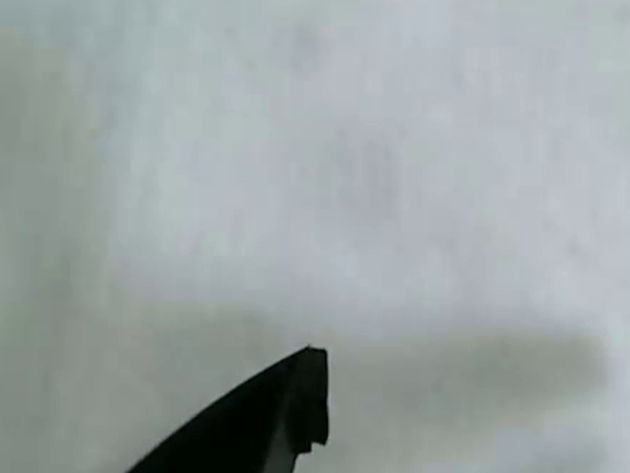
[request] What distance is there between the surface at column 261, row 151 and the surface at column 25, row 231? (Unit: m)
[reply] 0.059 m
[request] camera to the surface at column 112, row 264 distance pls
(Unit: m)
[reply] 0.154 m
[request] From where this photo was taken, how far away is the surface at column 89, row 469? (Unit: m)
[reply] 0.144 m
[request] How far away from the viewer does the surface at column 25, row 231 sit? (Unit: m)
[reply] 0.158 m
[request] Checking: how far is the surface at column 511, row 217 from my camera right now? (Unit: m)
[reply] 0.144 m
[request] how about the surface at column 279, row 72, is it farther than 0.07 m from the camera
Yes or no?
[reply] yes
